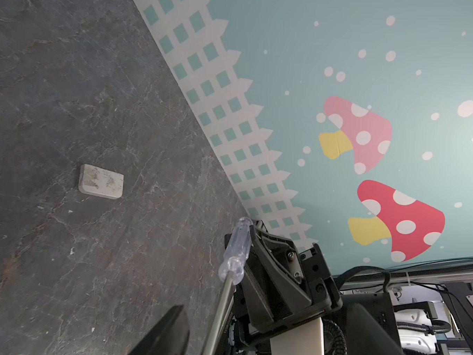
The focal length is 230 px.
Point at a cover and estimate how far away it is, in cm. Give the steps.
Location: (101, 180)
Edge pixels: (98, 196), (103, 169)
Size in the image = sqrt((103 - 98)^2 + (196 - 169)^2) = 27 px
Real size: about 3.8 cm
Distance = focal length * real size / size in the image = 230 * 3.8 / 27 = 32.4 cm
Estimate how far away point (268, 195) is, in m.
0.702
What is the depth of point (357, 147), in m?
0.563
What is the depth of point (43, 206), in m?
0.276
